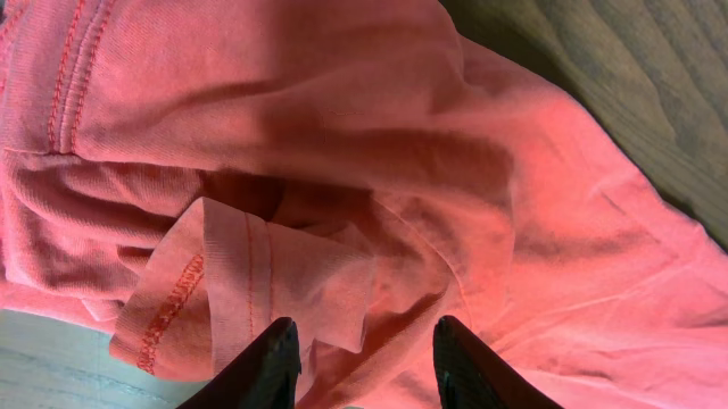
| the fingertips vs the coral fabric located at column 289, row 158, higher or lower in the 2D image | lower |
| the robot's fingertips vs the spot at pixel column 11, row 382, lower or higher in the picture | higher |
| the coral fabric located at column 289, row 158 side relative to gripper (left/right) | left |
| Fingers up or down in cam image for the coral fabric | up |
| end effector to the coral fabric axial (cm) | 7 |
